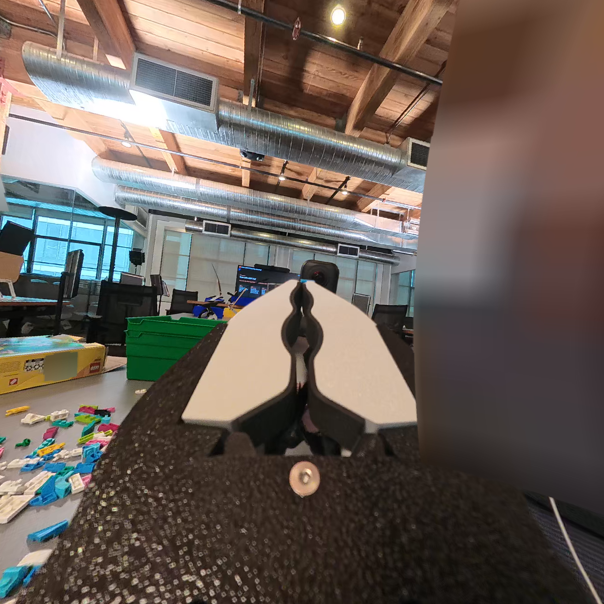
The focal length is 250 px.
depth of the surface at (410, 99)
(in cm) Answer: 285.1 centimeters.
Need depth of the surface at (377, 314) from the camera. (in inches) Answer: 128.4 inches.
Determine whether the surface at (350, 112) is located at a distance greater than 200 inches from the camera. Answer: No.
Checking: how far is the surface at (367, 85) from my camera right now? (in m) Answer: 2.626 meters.
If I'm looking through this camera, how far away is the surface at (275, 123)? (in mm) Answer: 2521 millimeters.
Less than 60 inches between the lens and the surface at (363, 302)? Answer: No.
